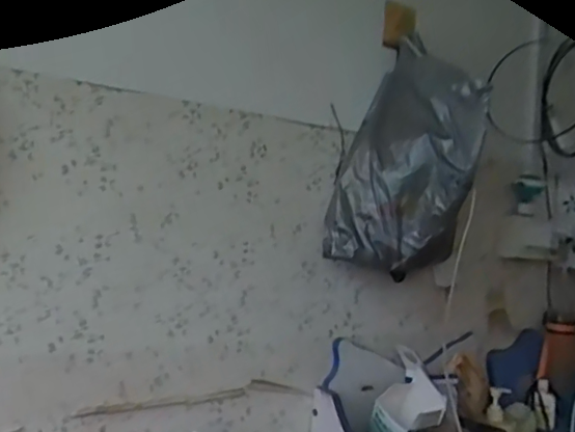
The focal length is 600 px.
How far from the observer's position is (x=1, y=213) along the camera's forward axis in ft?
2.40

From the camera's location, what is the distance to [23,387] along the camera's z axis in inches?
29.41

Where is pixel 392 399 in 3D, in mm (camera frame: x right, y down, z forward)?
(183, 319, 1044)

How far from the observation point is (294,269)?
3.169 feet

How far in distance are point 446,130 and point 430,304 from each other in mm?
395

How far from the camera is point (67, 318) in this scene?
0.78m

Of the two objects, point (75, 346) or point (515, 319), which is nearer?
point (75, 346)

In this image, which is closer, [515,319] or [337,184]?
[337,184]

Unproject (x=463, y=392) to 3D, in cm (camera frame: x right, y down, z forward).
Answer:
(33.2, 33.2, 113.3)

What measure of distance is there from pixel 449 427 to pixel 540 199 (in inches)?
21.97

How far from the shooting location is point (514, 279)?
1247mm

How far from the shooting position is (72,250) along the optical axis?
77.9 centimetres

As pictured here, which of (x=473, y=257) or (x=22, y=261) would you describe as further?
(x=473, y=257)

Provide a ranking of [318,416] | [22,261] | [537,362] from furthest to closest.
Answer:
[537,362] → [318,416] → [22,261]

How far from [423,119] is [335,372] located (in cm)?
43.5

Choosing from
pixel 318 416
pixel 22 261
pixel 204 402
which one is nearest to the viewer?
pixel 22 261

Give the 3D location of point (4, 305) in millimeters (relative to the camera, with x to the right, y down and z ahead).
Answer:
(-347, 110, 735)

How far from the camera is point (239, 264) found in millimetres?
913

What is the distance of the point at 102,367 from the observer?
0.80 m

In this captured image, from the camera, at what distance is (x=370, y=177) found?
935 mm

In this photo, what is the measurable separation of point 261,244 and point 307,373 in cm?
22.9

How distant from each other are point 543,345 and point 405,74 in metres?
0.68

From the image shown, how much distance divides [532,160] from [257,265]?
0.72 metres
